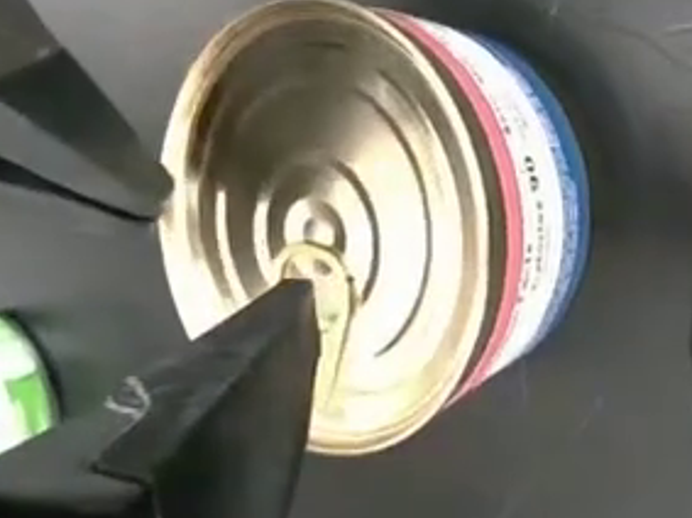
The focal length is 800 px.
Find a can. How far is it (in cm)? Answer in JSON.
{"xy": [372, 155], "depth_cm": 14.0}
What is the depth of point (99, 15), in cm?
26.5
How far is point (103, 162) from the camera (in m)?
0.150
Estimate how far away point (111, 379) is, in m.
0.281
